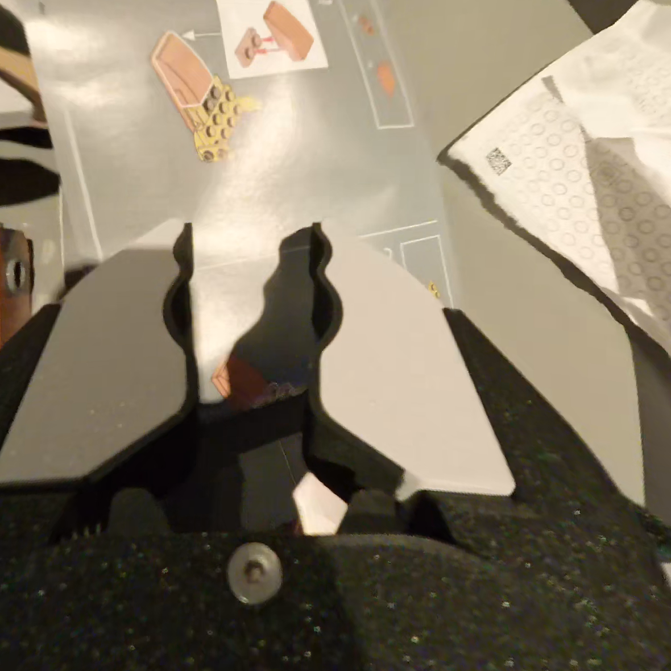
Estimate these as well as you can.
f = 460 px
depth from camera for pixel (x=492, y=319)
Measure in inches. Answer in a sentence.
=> From the viewpoint of this photo, pixel (x=492, y=319) is 8.5 in away.
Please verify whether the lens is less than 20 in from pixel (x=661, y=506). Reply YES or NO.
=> YES
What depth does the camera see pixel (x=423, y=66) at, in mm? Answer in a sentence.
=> Pixel (x=423, y=66) appears at a camera distance of 229 mm.
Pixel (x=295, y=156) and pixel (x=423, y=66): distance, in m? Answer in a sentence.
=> The segment joining pixel (x=295, y=156) and pixel (x=423, y=66) has a length of 0.134 m.
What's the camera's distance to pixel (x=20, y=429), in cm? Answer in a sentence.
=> The camera sees pixel (x=20, y=429) at a depth of 6.4 cm.
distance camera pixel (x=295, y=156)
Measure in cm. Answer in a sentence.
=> The depth of pixel (x=295, y=156) is 14.0 cm.
